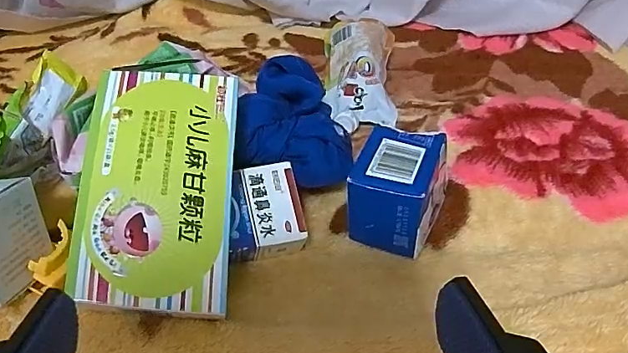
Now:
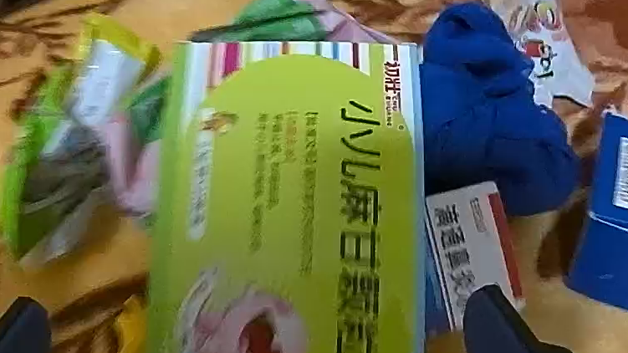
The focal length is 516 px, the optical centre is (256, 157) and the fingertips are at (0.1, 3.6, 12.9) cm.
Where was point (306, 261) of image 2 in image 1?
[164, 188]
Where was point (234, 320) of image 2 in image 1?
[123, 218]
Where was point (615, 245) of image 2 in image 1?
[367, 200]
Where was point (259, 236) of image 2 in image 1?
[139, 174]
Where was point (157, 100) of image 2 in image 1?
[86, 109]
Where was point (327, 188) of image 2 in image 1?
[178, 150]
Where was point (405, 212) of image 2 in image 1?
[220, 164]
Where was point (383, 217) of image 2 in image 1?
[208, 167]
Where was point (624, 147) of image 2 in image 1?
[383, 143]
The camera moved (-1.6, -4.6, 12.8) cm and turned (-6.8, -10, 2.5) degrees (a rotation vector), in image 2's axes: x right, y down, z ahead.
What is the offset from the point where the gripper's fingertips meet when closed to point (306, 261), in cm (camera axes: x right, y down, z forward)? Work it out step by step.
Match in image 1: (164, 188)
Lens distortion: small
Corrected for the turn = (164, 188) rotated by (6.8, 10, -2.5) degrees = (255, 129)
Parallax in y = 129 - 261 = -132 px
Pixels from centre = 129 - 157 = -28 px
Depth = (focal length * move down - pixels from centre * move ahead) / parallax = (516 * (-4.6) - (-28) * 12.8) / (-132) = (-2373.6 - (-358.4)) / (-132) = -2015.2 / (-132) = 15.3 cm
Right of the camera = (x - centre x) * depth / focal length = (306 - 256) * 15.3 / 516 = 1.5 cm
Down from the camera = (y - centre y) * depth / focal length = (261 - 157) * 15.3 / 516 = 3.1 cm
From the fingertips = (right, down, depth) - fingertips = (1.5, 3.1, 15.3) - (0.1, 3.6, 12.9) = (1.4, -0.5, 2.4) cm
Between the fingers? no
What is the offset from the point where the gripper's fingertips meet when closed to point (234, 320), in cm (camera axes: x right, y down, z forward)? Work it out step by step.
Match in image 1: (123, 218)
Lens distortion: small
Corrected for the turn = (123, 218) rotated by (6.8, 10, -2.5) degrees = (218, 159)
Parallax in y = 159 - 320 = -161 px
Pixels from centre = 159 - 157 = 2 px
Depth = (focal length * move down - pixels from centre * move ahead) / parallax = (516 * (-4.6) - 2 * 12.8) / (-161) = (-2373.6 - 25.6) / (-161) = -2399.2 / (-161) = 14.9 cm
Right of the camera: about -0.7 cm
Down from the camera: about 4.9 cm
From the fingertips = (right, down, depth) - fingertips = (-0.7, 4.9, 14.9) - (0.1, 3.6, 12.9) = (-0.8, 1.3, 2.0) cm
Between the fingers? no
